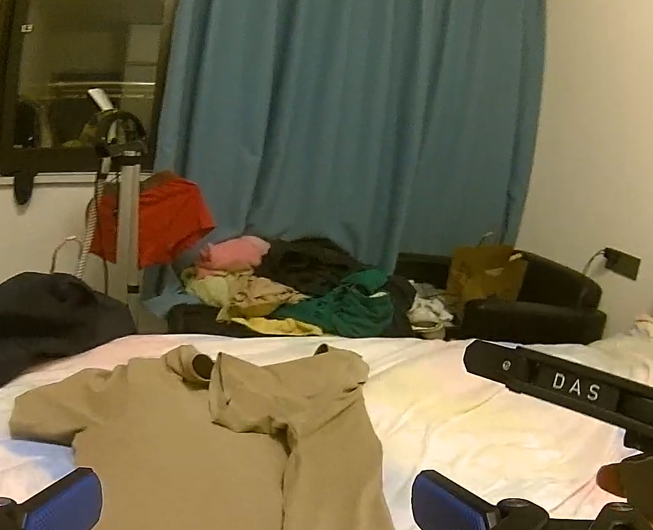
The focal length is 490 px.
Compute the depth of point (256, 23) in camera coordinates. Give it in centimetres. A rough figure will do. It's roughly 148 cm from the lens.
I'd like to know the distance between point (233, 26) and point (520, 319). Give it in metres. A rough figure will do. Close to 1.33 m.
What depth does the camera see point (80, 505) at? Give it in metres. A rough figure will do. 0.10 m from the camera.
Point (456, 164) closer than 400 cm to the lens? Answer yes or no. yes
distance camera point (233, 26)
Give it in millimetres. It's about 1456 mm away.
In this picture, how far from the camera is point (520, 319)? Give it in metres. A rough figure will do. Somewhere near 1.47 m.
